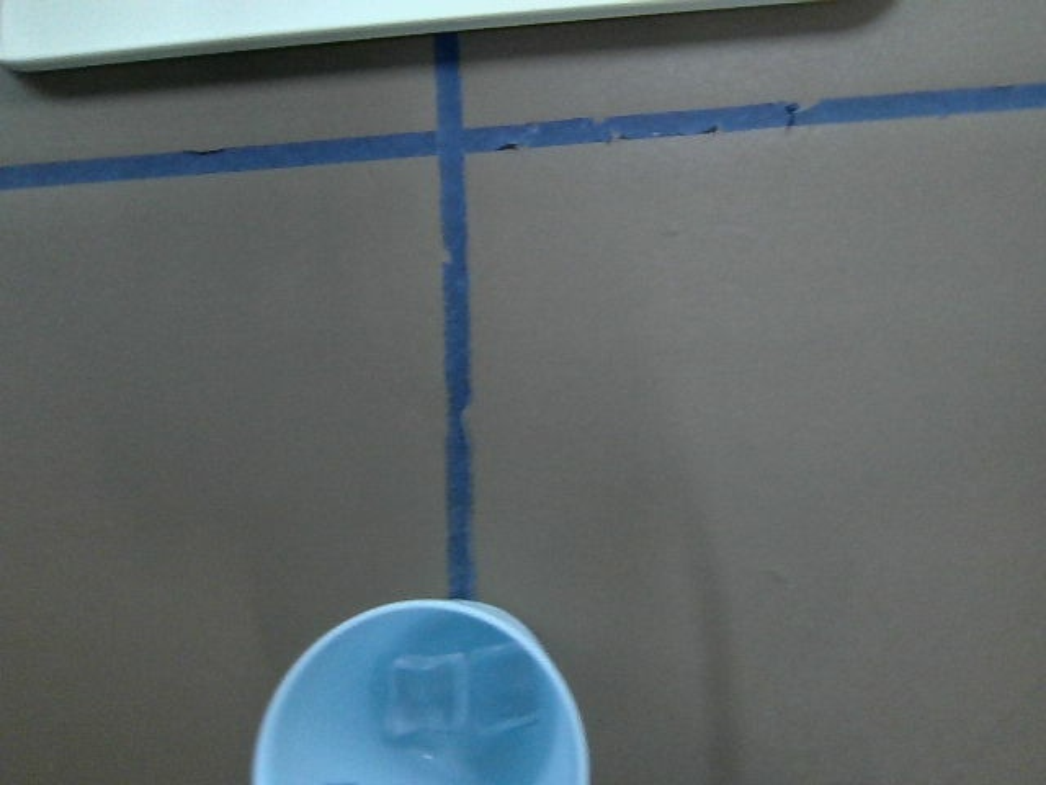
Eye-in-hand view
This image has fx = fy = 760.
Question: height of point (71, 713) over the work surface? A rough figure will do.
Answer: 0 millimetres.

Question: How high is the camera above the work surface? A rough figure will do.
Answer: 267 millimetres.

